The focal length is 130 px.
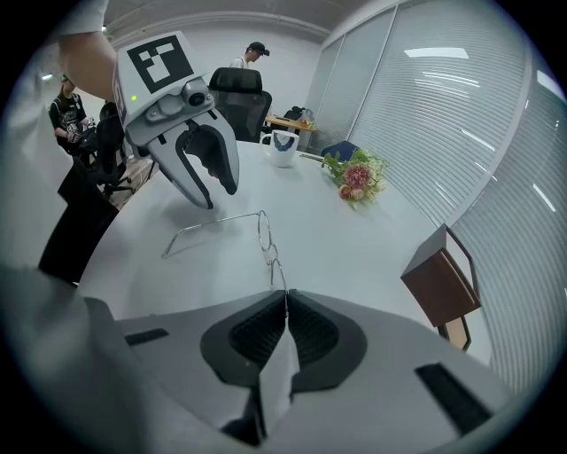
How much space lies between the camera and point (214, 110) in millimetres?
127

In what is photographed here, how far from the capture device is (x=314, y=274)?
17.0cm

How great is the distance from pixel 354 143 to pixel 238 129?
3.135 ft

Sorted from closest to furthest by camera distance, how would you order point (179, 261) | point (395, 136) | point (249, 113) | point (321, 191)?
1. point (179, 261)
2. point (321, 191)
3. point (395, 136)
4. point (249, 113)

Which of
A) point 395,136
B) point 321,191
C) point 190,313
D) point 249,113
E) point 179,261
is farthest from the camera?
point 249,113

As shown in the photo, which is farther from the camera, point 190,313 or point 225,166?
point 225,166

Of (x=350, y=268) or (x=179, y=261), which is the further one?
(x=350, y=268)

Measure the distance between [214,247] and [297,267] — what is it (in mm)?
111

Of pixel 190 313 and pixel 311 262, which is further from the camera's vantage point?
pixel 311 262

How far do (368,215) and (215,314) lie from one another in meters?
0.366

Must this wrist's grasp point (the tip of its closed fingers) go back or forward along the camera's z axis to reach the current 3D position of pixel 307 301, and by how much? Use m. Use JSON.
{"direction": "back", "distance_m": 0.020}

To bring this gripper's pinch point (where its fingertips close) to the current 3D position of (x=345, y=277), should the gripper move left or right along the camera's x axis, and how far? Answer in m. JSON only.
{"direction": "right", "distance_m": 0.091}

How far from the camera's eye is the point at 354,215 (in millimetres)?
293

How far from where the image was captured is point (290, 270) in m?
0.166

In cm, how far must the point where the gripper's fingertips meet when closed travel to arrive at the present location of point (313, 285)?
7.0

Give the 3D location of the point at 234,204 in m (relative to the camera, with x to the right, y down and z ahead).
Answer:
(-0.091, -0.038, 0.225)

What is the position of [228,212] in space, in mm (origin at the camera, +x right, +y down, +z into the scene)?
(-95, -23, 210)

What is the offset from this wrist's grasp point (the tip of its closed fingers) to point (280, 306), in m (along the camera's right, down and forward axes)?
(0.003, 0.008, -0.013)

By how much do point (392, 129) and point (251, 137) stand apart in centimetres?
99.3

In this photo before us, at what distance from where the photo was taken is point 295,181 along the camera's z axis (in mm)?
336

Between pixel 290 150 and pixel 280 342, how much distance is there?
0.393m

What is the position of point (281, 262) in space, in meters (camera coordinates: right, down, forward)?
(-0.006, 0.047, 0.172)

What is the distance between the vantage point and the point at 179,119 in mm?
99

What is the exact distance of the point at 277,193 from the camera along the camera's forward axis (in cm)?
27.7

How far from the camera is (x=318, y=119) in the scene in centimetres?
170.4

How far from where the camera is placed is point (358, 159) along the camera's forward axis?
0.336m

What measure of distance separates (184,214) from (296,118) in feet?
9.813
